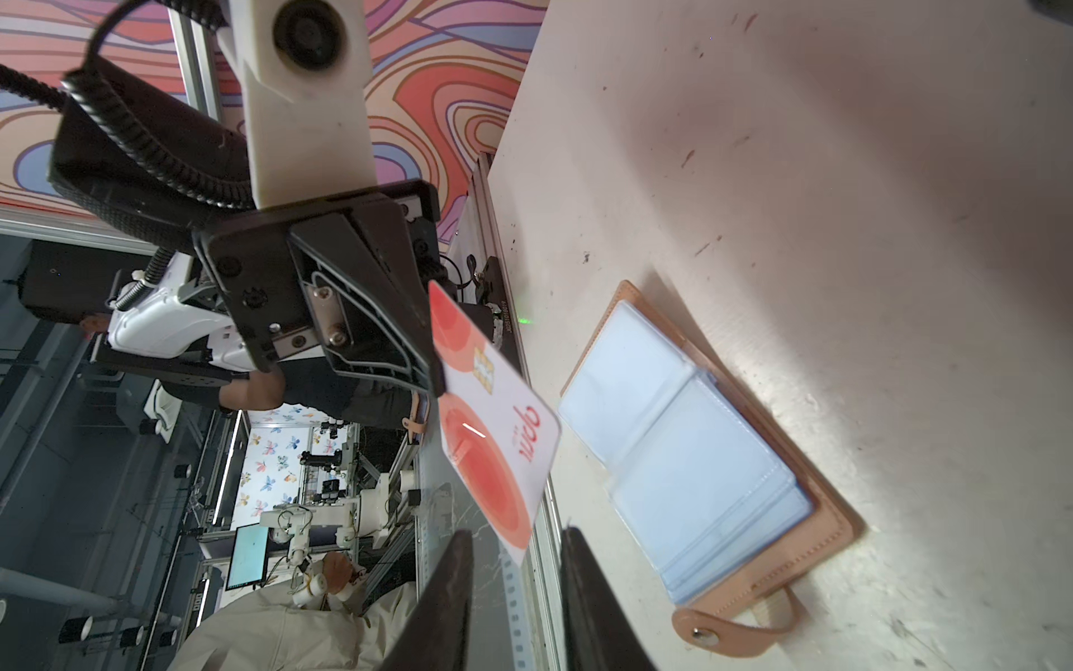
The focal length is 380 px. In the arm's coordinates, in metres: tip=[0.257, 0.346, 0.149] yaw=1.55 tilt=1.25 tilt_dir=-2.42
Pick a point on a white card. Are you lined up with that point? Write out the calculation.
White card: at (499, 429)
Where the gripper would land, going straight down: (800, 514)
Gap right in the picture ~ 0.001 m
Gap up in the picture ~ 0.027 m
Picture right, in the arm's axes = (cos(yaw), sin(yaw)) = (cos(1.55), sin(1.55)) = (0.021, 1.000)
Picture up, in the arm's axes = (-sin(yaw), cos(yaw)) = (-1.000, 0.021)
Move = gap right * picture right + gap up * picture up = 0.001 * (0.021, 1.000) + 0.027 * (-1.000, 0.021) = (-0.027, 0.002) m
Goal = tip + move = (0.257, 0.346) + (-0.027, 0.002) = (0.230, 0.348) m
Length of the move = sqrt((-0.027)**2 + 0.002**2) = 0.027 m
Lined up (within 0.02 m)? 0.027 >= 0.02, so no
